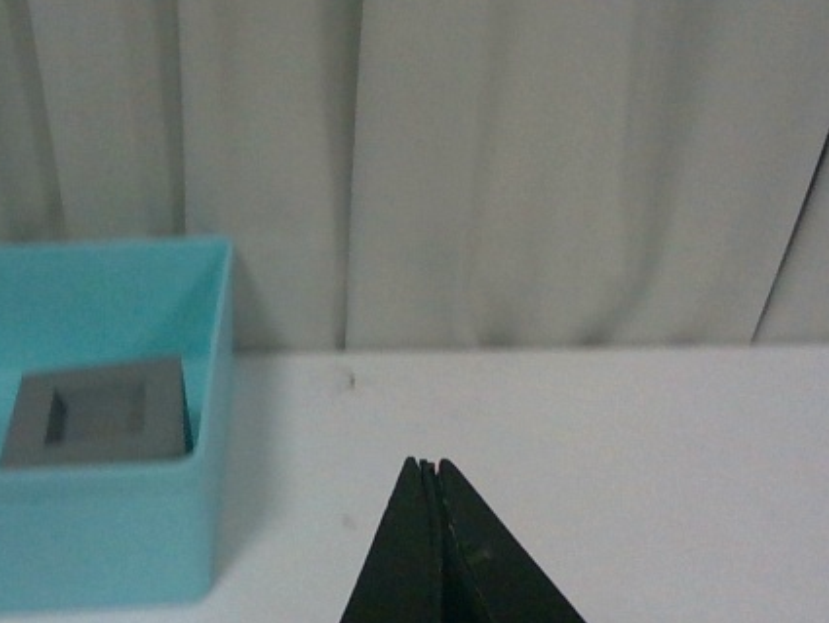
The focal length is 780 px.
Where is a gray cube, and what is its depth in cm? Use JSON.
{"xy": [114, 413], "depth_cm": 42.7}
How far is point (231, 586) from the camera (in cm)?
41.2
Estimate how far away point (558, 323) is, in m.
0.600
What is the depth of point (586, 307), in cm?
59.2
